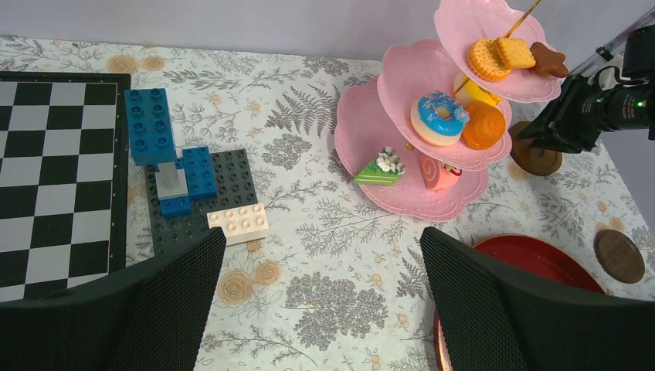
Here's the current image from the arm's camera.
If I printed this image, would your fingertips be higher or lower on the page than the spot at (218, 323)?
higher

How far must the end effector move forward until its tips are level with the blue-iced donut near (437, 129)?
8.7 in

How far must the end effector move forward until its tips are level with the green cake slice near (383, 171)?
9.0 in

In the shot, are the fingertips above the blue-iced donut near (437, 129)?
no

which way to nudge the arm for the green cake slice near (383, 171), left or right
right

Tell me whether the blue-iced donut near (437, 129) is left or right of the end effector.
right

